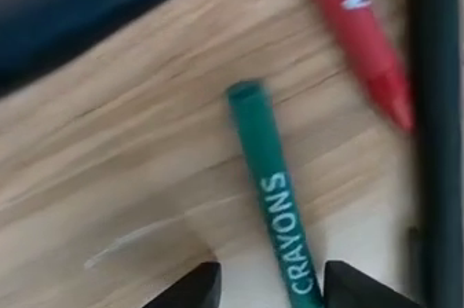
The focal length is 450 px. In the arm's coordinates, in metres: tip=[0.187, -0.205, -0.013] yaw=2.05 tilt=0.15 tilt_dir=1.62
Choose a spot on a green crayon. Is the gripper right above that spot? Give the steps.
Green crayon: at (278, 223)
Where the gripper would land: (272, 284)
Gap right in the image ~ 0.000 m
Gap up in the image ~ 0.018 m
Image right, in the arm's axes = (cos(yaw), sin(yaw)) = (cos(2.05), sin(2.05)) = (-0.461, 0.887)
Image up, in the arm's axes = (-sin(yaw), cos(yaw)) = (-0.887, -0.461)
Move = gap right * image right + gap up * image up = 0.000 * (-0.461, 0.887) + 0.018 * (-0.887, -0.461) = (-0.016, -0.008) m
Goal = tip + move = (0.187, -0.205) + (-0.016, -0.008) = (0.171, -0.213) m
Distance to move = sqrt((-0.016)**2 + (-0.008)**2) = 0.018 m
Lined up (within 0.02 m)? 0.018 < 0.02, so yes
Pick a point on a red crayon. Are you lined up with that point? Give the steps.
Red crayon: at (353, 30)
Where the gripper would land: (272, 284)
Gap right in the image ~ 0.013 m
Gap up in the image ~ 0.057 m
Image right, in the arm's axes = (cos(yaw), sin(yaw)) = (cos(2.05), sin(2.05)) = (-0.461, 0.887)
Image up, in the arm's axes = (-sin(yaw), cos(yaw)) = (-0.887, -0.461)
Move = gap right * image right + gap up * image up = 0.013 * (-0.461, 0.887) + 0.057 * (-0.887, -0.461) = (-0.057, -0.015) m
Goal = tip + move = (0.187, -0.205) + (-0.057, -0.015) = (0.130, -0.220) m
Distance to move = sqrt((-0.057)**2 + (-0.015)**2) = 0.059 m
Lined up (within 0.02 m)? 0.059 >= 0.02, so no
